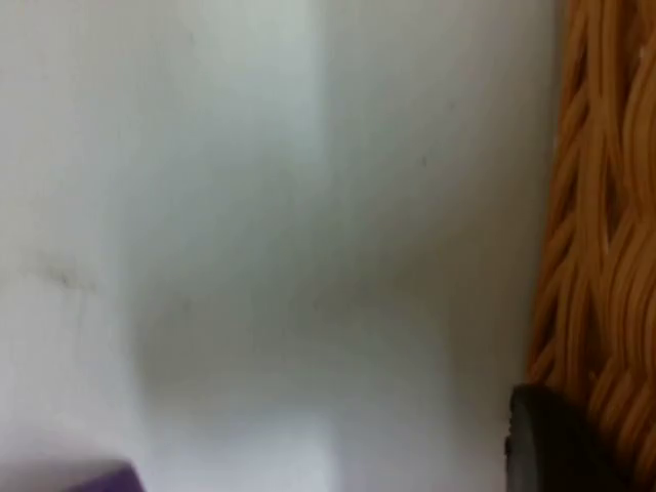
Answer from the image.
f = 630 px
Estimate the distance between the camera and the spot at pixel column 200, row 220. Report lengths in inches. A rough figure will do. Say it as you would aloud.
four inches
For the log: distance between the spot at pixel column 44, row 426 and the spot at pixel column 346, row 281 (inches)? A rough figure will do. Say it as you would aloud.
two inches
Work out how far the spot at pixel column 459, row 237 is from the spot at pixel column 483, row 97. Report lengths in inches. A rough figure will do. Say it as you would aloud.
one inch
